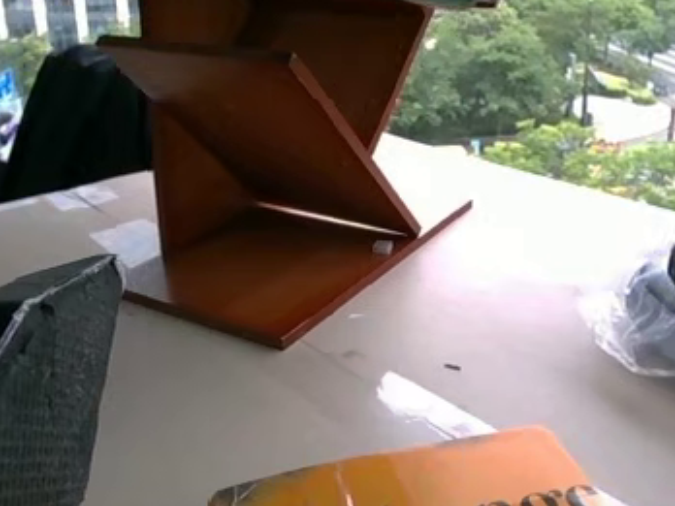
### How much further away from here is the point at column 132, row 225 than the point at column 530, row 347?
A) 195mm B) 1058mm C) 343mm D) 602mm
A)

### How much further away from here is the point at column 641, row 266 than the point at column 386, row 435?
A) 68mm B) 120mm
A)

### How much further away from here is the point at column 487, row 295 than the point at column 348, row 377?
A) 82mm B) 50mm C) 224mm D) 136mm
A)

